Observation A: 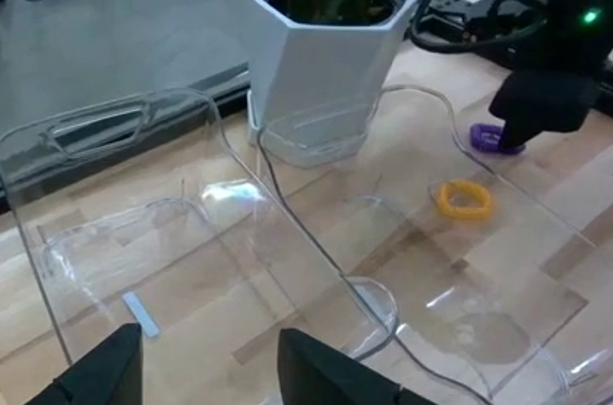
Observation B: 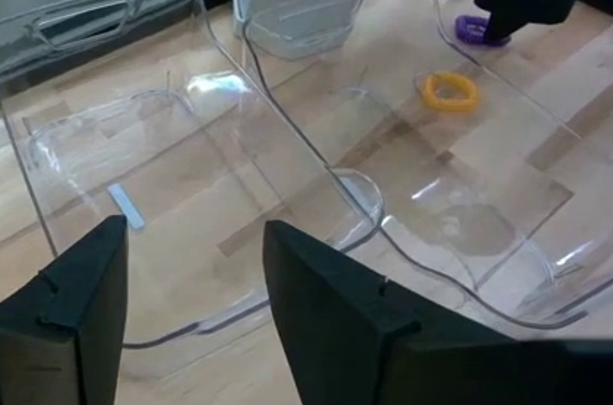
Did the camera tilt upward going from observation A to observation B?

no

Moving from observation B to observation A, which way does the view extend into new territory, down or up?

up

